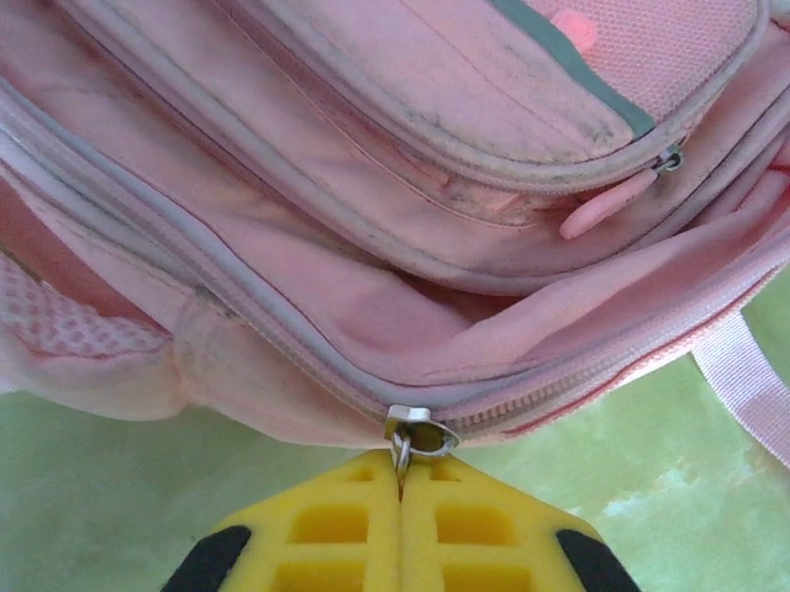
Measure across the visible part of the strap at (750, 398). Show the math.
True size ~ 2.3 cm
Edge pixels: (730, 411), (781, 379)
Size in pixels = sqrt((781 - 730)**2 + (411 - 379)**2) = 60 px
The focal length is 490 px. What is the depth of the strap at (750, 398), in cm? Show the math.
Depth = focal length * true size / size in pixels = 490 * 2.3 / 60 = 18.8 cm
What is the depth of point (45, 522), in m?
0.130
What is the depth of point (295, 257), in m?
0.111
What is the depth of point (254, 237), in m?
0.110
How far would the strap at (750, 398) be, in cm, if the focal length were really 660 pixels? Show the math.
Depth = focal length * true size / size in pixels = 660 * 2.3 / 60 = 25.3 cm
